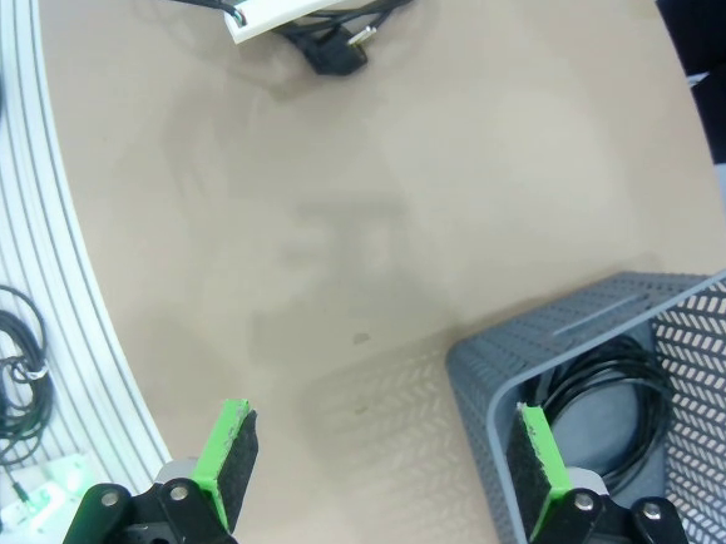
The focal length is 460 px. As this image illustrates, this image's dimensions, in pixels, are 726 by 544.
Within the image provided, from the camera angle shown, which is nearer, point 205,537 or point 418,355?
point 205,537

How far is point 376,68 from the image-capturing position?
0.335 m

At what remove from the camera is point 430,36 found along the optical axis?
13.26 inches

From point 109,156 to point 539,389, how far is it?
386 mm

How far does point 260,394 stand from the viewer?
1.132ft

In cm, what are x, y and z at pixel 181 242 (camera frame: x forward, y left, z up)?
(33.2, 14.0, 2.3)

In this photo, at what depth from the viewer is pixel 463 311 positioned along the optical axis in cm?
35.4

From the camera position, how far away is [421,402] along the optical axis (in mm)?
357

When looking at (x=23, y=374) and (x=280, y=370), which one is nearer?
(x=280, y=370)

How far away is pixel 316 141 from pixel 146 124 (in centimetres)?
13.9

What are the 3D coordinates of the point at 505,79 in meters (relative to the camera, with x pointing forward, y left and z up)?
(0.344, -0.118, 0.161)

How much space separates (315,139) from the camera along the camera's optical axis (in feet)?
1.100

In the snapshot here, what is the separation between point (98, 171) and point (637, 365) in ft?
1.558

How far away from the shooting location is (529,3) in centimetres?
34.1

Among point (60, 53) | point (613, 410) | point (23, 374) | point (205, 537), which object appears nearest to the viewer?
point (205, 537)

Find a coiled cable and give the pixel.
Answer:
[610,367]

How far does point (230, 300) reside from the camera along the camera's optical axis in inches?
13.31

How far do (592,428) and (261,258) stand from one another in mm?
330
